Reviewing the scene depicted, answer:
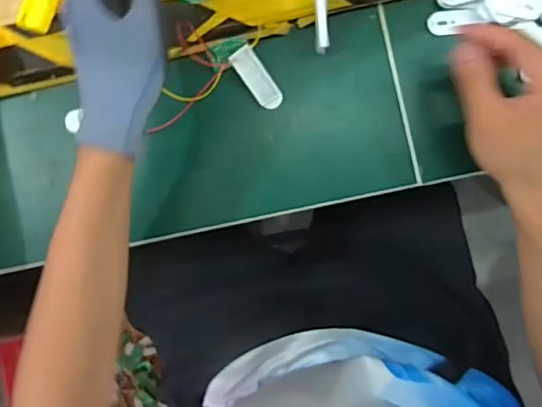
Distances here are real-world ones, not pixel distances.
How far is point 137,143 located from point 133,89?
0.121 ft

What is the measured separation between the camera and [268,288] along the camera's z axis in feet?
2.03

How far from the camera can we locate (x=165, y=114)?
18.27 inches

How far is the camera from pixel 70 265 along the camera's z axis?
14.15 inches

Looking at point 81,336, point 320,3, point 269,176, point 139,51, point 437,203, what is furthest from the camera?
point 437,203

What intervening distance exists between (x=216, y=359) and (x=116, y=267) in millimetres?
271

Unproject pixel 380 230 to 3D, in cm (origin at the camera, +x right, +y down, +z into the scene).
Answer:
(11.9, 2.8, 57.6)

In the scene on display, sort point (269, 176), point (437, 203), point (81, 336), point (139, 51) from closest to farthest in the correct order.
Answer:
point (139, 51) < point (81, 336) < point (269, 176) < point (437, 203)

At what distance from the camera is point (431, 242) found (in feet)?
1.83

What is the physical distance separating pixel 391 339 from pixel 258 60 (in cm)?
34.1

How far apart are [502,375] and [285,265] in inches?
10.34

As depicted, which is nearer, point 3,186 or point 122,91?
point 122,91

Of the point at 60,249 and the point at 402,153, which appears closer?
the point at 60,249

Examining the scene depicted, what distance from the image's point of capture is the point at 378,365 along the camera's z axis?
1.664 feet

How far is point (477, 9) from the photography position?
1.400 ft

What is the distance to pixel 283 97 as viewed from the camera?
1.467 feet

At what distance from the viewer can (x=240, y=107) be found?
1.482 feet

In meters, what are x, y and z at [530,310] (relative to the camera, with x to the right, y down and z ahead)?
(0.220, 0.089, 0.457)

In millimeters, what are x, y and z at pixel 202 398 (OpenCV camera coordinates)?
(-79, 219, 605)

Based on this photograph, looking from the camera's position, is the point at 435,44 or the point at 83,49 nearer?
the point at 83,49

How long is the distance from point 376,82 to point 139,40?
214 mm

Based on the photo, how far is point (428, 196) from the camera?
22.09 inches
